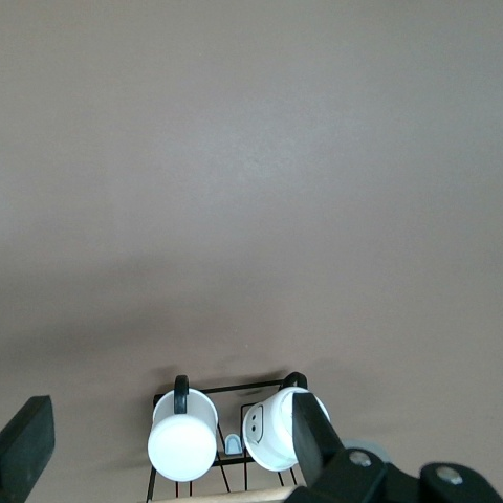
depth to the cup at pixel (182, 437) (cm) = 51.4
the cup at pixel (182, 437) measured width (cm) = 8.2
